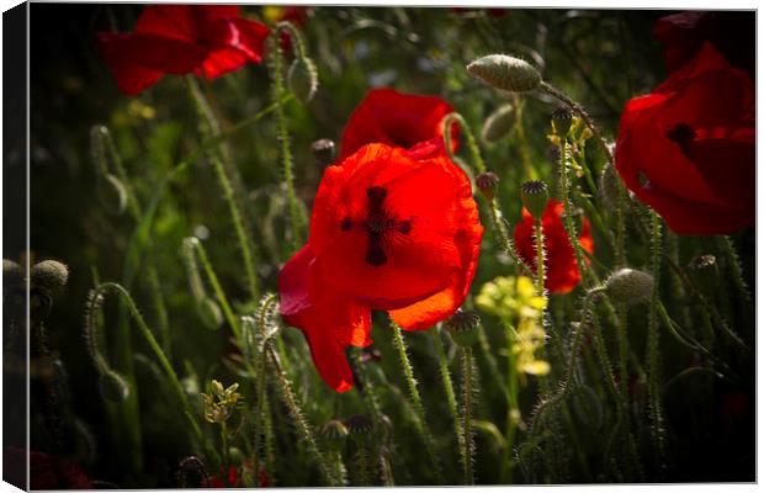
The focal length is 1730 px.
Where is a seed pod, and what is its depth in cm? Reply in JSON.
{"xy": [505, 73], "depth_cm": 51.7}
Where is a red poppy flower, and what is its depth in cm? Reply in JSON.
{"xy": [382, 250], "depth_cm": 52.0}
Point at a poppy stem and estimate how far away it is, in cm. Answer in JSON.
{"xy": [654, 346], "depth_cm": 55.2}
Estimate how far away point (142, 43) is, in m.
0.602
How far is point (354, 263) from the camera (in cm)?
50.7
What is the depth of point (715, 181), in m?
0.538
